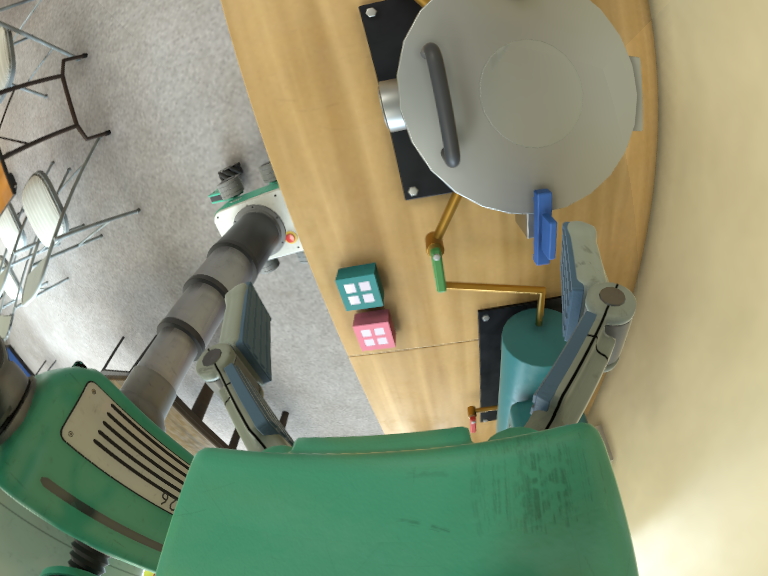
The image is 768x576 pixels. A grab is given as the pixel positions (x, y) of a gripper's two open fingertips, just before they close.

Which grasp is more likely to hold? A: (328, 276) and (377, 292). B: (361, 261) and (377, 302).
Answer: B

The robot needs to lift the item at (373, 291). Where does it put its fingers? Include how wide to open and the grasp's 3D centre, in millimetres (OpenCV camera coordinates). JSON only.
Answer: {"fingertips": [[332, 268], [382, 269]], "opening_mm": 81, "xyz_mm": [-43, -31, 524]}

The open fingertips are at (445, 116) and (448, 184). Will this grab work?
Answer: No

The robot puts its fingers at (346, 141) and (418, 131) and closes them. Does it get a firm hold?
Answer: No

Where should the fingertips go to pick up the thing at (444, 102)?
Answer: [[418, 107], [460, 100]]

